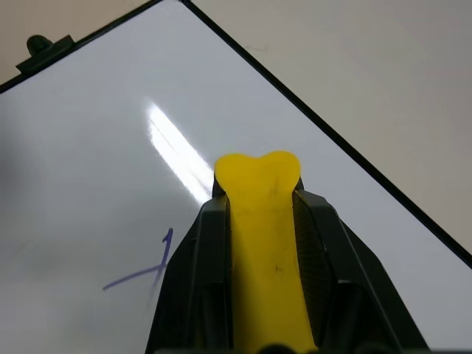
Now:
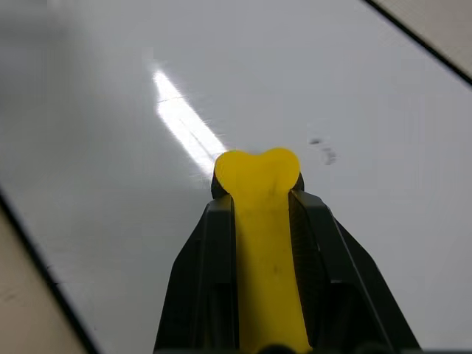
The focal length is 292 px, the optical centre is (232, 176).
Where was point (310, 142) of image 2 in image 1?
hidden
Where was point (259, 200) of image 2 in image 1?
moved
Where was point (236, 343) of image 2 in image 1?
on the gripper
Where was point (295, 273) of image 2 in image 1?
on the gripper
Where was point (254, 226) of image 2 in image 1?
moved
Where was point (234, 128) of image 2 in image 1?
hidden
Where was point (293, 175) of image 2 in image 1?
moved
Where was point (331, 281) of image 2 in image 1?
on the gripper
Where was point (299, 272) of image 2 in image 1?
on the gripper
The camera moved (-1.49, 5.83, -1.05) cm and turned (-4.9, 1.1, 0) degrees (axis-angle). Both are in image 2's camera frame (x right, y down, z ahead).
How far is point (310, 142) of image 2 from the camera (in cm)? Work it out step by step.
Match in image 1: hidden, so can't triangulate
Depth ~ 14.5 cm
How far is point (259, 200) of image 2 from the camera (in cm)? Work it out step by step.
Match in image 1: it moved, so can't triangulate
Depth ~ 10.1 cm
